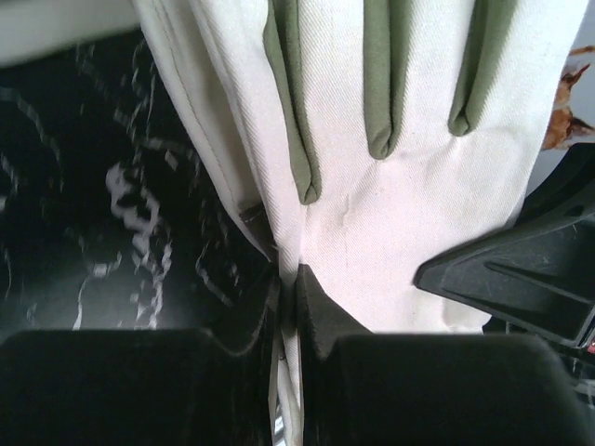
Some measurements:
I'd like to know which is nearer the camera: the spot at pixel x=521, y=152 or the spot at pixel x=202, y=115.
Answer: the spot at pixel x=202, y=115
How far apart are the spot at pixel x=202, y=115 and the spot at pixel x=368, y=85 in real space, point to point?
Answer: about 6.0 cm
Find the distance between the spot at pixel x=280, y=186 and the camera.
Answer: about 11.8 cm
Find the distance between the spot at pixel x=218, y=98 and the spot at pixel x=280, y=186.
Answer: about 3.3 cm
